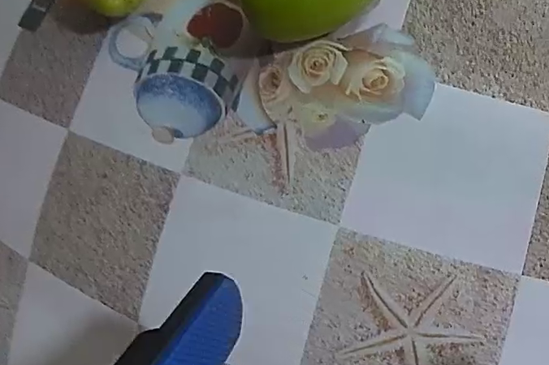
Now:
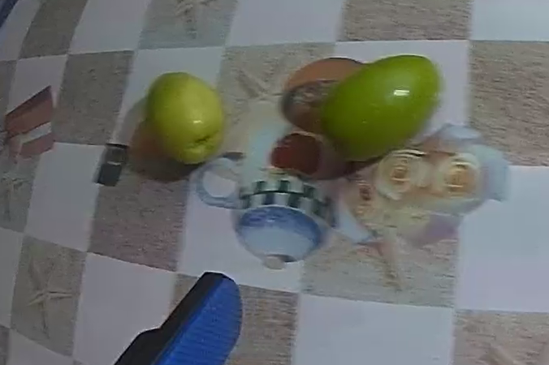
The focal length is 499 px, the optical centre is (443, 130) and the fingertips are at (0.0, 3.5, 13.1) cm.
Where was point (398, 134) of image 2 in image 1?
[323, 21]
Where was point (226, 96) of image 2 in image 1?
out of view
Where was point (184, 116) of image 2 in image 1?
out of view
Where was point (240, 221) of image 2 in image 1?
[142, 85]
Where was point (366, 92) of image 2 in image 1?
out of view
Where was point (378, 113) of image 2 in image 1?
out of view
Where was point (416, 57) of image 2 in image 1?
out of view
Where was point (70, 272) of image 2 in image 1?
out of view
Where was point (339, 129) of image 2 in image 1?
out of view
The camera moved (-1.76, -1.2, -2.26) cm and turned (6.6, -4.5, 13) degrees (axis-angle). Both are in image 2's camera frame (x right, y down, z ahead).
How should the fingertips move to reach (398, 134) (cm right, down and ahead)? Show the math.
In image 1: (323, 21)
Lens distortion: too large to triangulate
Depth by eye ≈ 19.9 cm
Right of the camera = (x − centre x) × depth ÷ focal length = (398 − 443) × 19.9 ÷ 499 = -1.8 cm
Down from the camera = (y − centre y) × depth ÷ focal length = (134 − 130) × 19.9 ÷ 499 = 0.2 cm
Offset = (right, down, depth) − fingertips = (-1.8, 0.2, 19.9) − (0.0, 3.5, 13.1) = (-1.8, -3.3, 6.8) cm
Between the fingers? no
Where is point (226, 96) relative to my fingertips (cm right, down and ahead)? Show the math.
In image 1: out of view, so can't triangulate
Depth by eye ≈ 23.8 cm
Right of the camera ≈ -11.1 cm
Down from the camera ≈ -1.7 cm
Offset = (right, down, depth) − fingertips = (-11.1, -1.7, 23.8) − (0.0, 3.5, 13.1) = (-11.1, -5.2, 10.7) cm
Between the fingers? no
